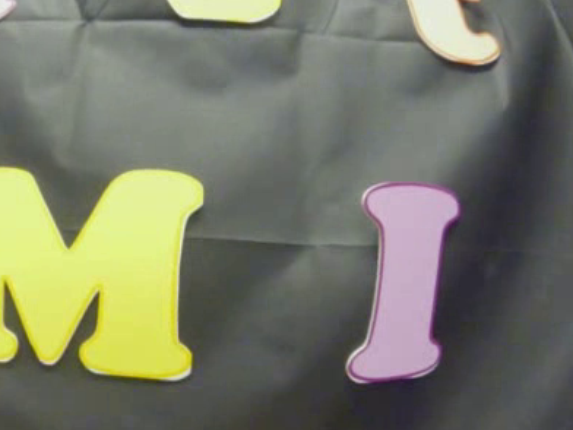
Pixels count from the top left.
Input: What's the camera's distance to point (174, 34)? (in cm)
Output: 68.7 cm
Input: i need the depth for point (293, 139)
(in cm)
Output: 68.2 cm
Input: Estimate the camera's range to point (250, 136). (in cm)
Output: 66.6 cm
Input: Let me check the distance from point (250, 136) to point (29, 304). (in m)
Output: 0.403 m
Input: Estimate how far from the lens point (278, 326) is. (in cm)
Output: 59.7 cm
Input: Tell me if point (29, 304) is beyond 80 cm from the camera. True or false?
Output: False
